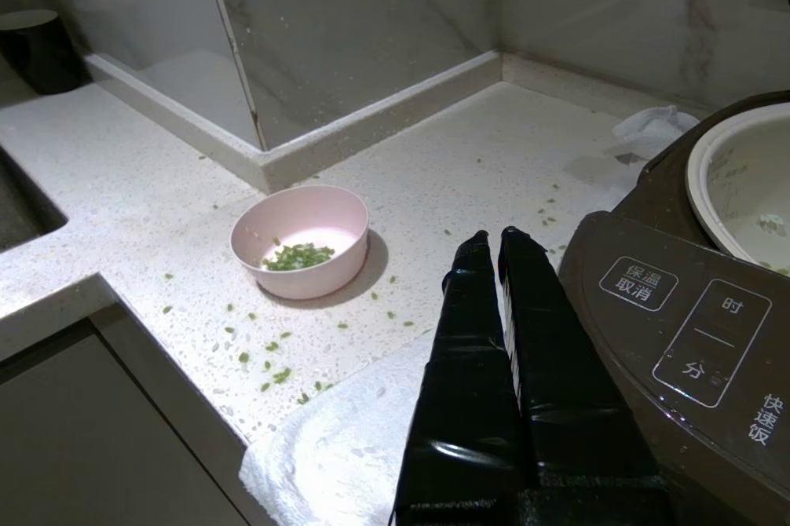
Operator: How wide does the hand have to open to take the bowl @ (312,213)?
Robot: about 0.120 meters
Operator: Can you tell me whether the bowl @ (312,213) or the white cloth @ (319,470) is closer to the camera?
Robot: the white cloth
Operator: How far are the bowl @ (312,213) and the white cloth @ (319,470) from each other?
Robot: about 0.250 meters
